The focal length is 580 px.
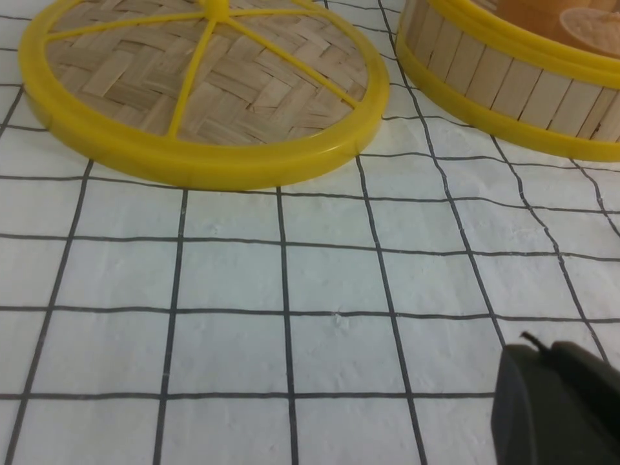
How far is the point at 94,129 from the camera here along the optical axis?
0.29m

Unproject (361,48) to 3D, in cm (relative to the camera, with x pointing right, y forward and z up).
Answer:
(3.4, 38.8, 12.2)

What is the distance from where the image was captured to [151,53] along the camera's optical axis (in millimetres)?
322

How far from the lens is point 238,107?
31.0 cm

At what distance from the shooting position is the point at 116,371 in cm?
21.9

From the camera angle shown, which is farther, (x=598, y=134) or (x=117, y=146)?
(x=598, y=134)

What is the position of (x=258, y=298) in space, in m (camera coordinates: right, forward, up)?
(-0.023, 0.253, -0.029)

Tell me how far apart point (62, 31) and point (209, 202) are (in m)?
0.14

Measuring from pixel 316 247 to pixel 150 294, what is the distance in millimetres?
80

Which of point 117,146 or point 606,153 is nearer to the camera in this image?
point 117,146

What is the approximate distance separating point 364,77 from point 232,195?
0.13m

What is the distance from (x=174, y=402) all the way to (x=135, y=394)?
0.046 feet

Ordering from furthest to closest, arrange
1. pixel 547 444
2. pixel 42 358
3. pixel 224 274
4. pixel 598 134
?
pixel 598 134
pixel 224 274
pixel 42 358
pixel 547 444

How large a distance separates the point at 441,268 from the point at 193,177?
130mm

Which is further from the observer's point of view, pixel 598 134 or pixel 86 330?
pixel 598 134

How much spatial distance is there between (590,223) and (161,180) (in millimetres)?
234

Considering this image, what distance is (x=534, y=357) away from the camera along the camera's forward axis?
0.350 ft

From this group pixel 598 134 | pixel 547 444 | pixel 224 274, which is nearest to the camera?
pixel 547 444

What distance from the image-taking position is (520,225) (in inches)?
12.42

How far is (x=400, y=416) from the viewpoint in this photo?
0.22m

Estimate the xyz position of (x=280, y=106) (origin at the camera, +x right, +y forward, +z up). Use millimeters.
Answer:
(-16, 319, 68)

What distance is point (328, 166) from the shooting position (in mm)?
318

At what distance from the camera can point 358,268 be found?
27.5 cm
